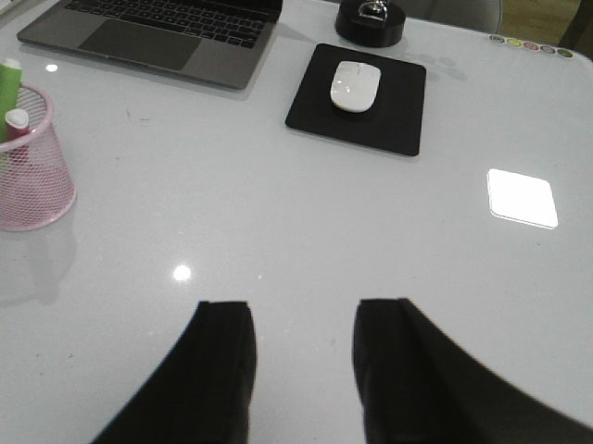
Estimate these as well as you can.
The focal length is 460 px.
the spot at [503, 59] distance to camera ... 28.1in
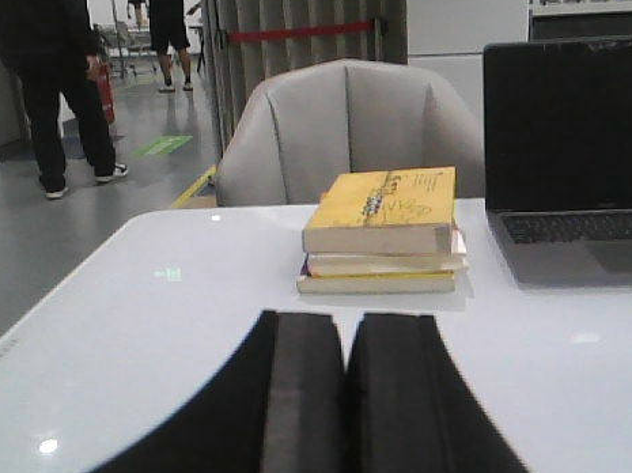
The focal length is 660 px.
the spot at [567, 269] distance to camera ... 25.4in
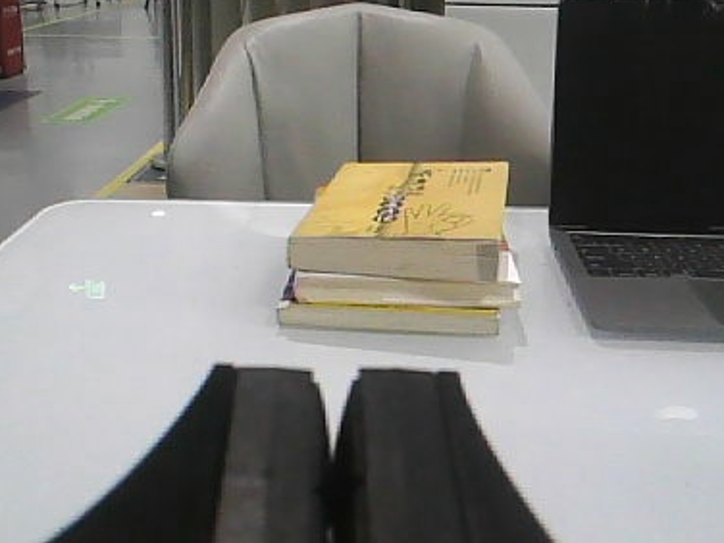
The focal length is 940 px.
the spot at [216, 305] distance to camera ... 27.2in
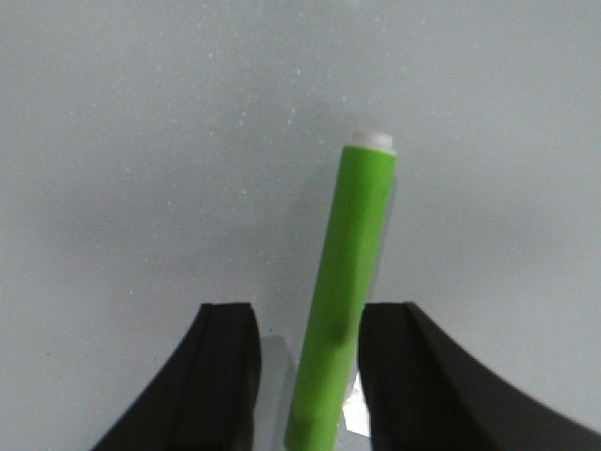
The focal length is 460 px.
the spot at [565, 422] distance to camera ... 2.7in
